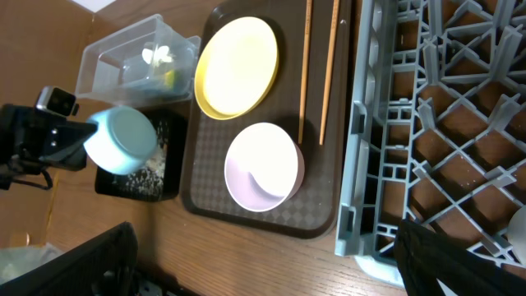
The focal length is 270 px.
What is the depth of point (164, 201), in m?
0.534
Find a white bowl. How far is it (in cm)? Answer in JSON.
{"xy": [264, 163], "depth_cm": 39.8}
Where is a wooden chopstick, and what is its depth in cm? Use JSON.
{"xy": [327, 74], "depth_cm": 36.8}
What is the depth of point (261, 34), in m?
0.445
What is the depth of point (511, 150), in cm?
24.9
